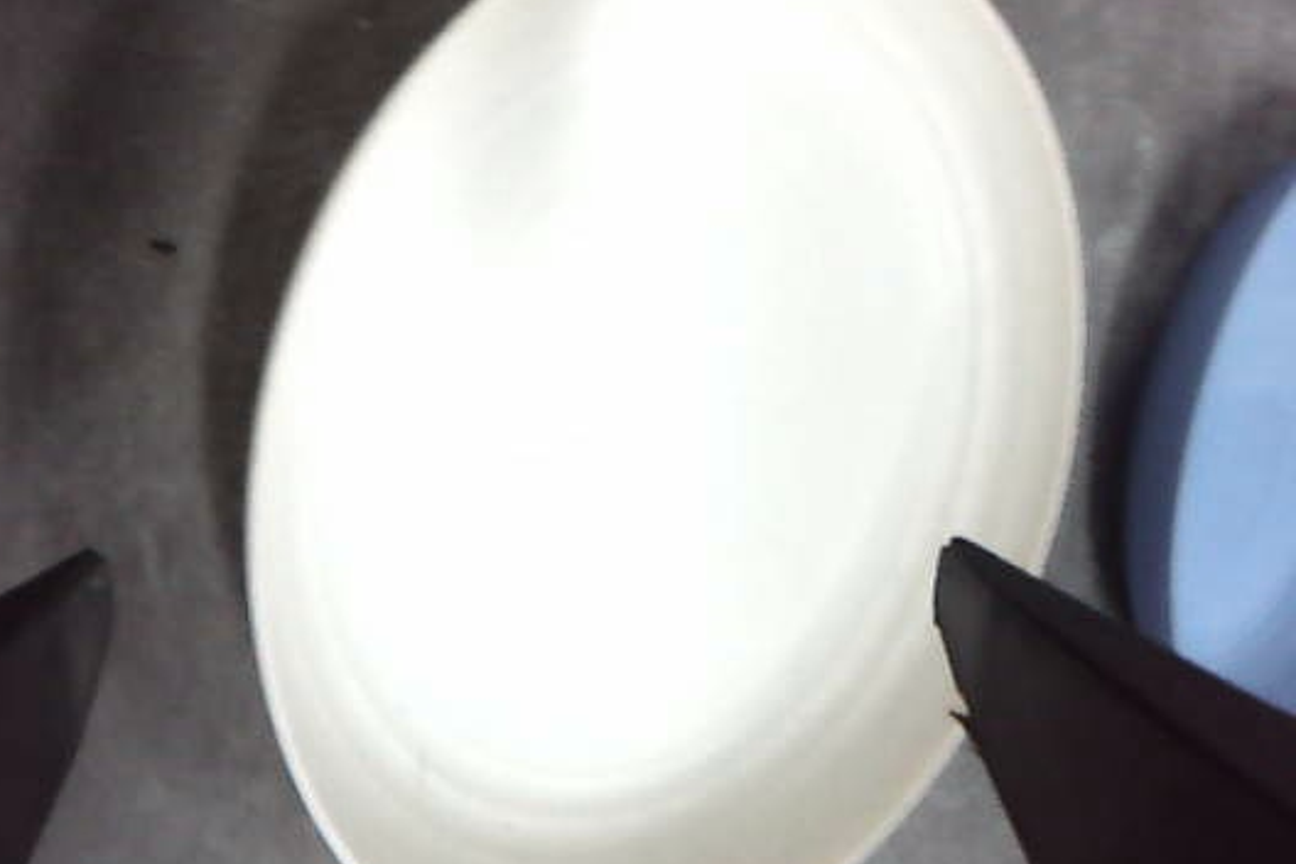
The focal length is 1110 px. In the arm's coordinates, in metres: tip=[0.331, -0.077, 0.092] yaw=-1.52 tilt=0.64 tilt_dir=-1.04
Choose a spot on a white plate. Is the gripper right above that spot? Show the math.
White plate: at (681, 381)
Spot straight below the gripper: (320, 471)
Gap right in the picture ≈ 0.083 m
Gap up in the picture ≈ 0.006 m
Picture right, in the arm's axes = (cos(yaw), sin(yaw)) = (cos(-1.52), sin(-1.52)) = (0.051, -0.999)
Picture up, in the arm's axes = (-sin(yaw), cos(yaw)) = (0.999, 0.051)
Move = gap right * picture right + gap up * picture up = 0.083 * (0.051, -0.999) + 0.006 * (0.999, 0.051) = (0.010, -0.083) m
New position = tip + move = (0.331, -0.077) + (0.010, -0.083) = (0.341, -0.160) m
Distance to move = sqrt(0.010^2 + (-0.083)^2) = 0.084 m
Lined up (within 0.02 m)? 0.084 >= 0.02, so no
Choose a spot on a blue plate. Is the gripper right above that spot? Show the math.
Blue plate: at (1233, 455)
Spot straight below the gripper: (320, 471)
Gap right in the picture ≈ 0.310 m
Gap up in the picture ≈ -0.038 m
Picture right, in the arm's axes = (cos(yaw), sin(yaw)) = (cos(-1.52), sin(-1.52)) = (0.051, -0.999)
Picture up, in the arm's axes = (-sin(yaw), cos(yaw)) = (0.999, 0.051)
Move = gap right * picture right + gap up * picture up = 0.310 * (0.051, -0.999) + (-0.038) * (0.999, 0.051) = (-0.022, -0.312) m
New position = tip + move = (0.331, -0.077) + (-0.022, -0.312) = (0.309, -0.389) m
Distance to move = sqrt((-0.022)^2 + (-0.312)^2) = 0.313 m
Lined up (within 0.02 m)? 0.313 >= 0.02, so no
